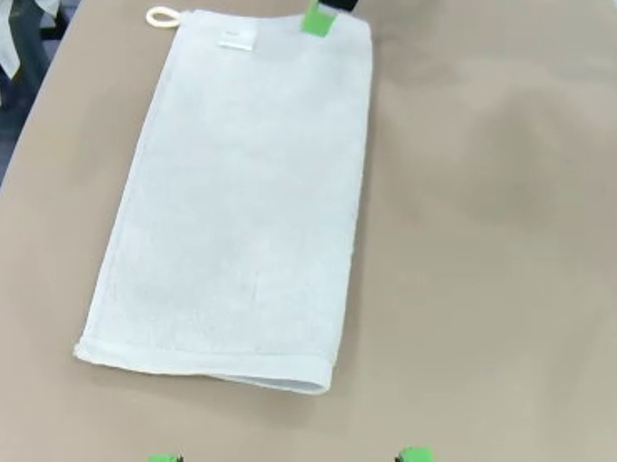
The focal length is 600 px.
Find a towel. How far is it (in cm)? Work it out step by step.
Pixel: (227, 264)
Opposite edges: (129, 177), (357, 209)
Size in pixels = √((357 − 129)² + (209 − 177)²) = 230 px
Real size ≈ 17.9 cm
Distance from the camera = focal length × real size / size in pixels = 600 × 17.9 / 230 = 46.7 cm
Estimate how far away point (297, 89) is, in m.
0.494
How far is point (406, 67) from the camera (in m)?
0.515
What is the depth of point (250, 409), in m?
0.397
